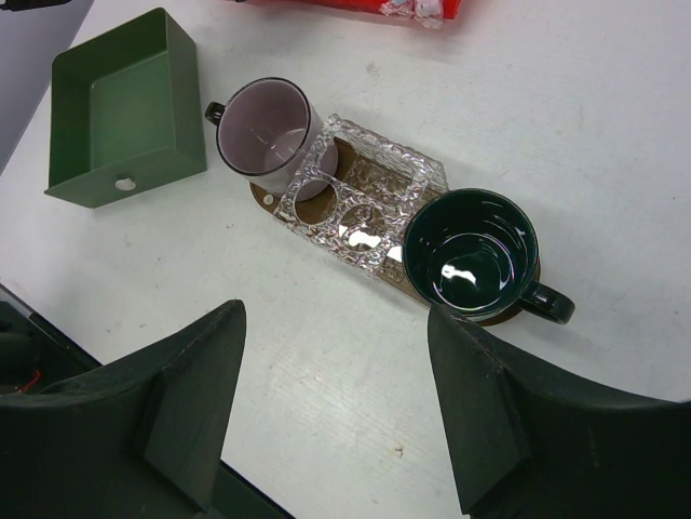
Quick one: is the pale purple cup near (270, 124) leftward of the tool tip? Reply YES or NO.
YES
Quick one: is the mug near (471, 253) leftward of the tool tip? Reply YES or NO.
NO
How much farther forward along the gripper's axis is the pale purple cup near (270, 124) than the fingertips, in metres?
about 0.286 m
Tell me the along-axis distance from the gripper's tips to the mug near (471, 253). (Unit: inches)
about 6.1 in
